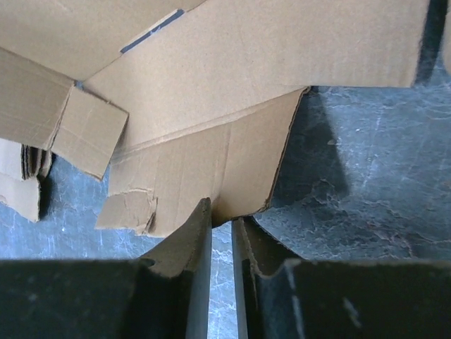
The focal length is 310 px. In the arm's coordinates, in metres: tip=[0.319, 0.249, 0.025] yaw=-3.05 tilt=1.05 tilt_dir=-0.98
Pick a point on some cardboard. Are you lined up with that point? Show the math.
Cardboard: at (18, 105)
Where the gripper would land if it went straight down: (222, 204)
Error right in the picture: about -0.151 m
Error up in the picture: about 0.060 m
Picture right, in the arm's axes = (cos(yaw), sin(yaw)) = (cos(-3.05), sin(-3.05)) = (-0.996, -0.091)
Picture up, in the arm's axes = (-sin(yaw), cos(yaw)) = (0.091, -0.996)
Move = error right * picture right + error up * picture up = -0.151 * (-0.996, -0.091) + 0.060 * (0.091, -0.996) = (0.156, -0.046) m
New position = tip + move = (0.319, 0.249) + (0.156, -0.046) = (0.475, 0.203) m
Length of the move = sqrt(0.156^2 + (-0.046)^2) = 0.163 m
Lined up (within 0.02 m)? 0.163 >= 0.02, so no
